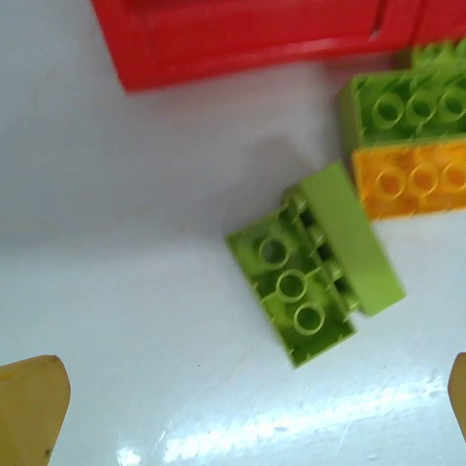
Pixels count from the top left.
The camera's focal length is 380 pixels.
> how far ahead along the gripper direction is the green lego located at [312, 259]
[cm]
7.3
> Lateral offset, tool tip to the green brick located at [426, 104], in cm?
right: 7.7
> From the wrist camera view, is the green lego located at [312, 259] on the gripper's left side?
No.
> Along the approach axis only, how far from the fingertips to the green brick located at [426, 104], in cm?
11.0
